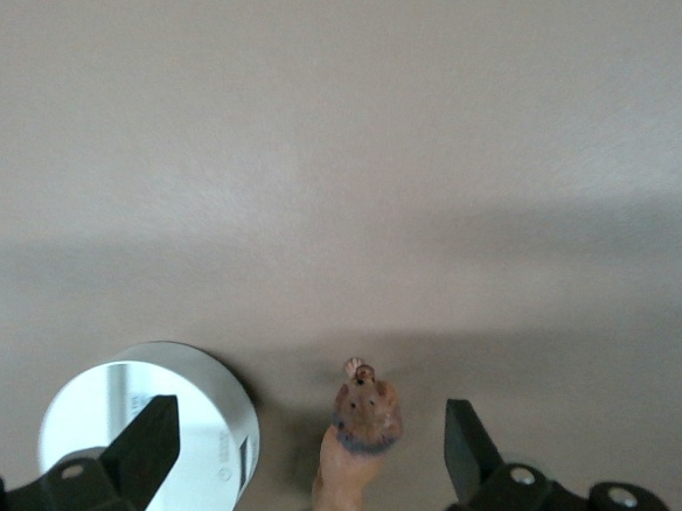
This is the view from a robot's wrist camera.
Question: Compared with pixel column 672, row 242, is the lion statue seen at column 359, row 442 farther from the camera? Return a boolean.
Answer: False

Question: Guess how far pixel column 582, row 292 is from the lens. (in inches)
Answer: 9.7 in.

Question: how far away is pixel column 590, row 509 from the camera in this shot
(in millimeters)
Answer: 98 mm.

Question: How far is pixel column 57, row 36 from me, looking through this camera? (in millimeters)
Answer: 268 mm.

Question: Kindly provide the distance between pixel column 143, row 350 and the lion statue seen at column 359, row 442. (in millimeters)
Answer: 145 mm.

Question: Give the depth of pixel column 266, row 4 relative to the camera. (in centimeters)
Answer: 25.2 cm.

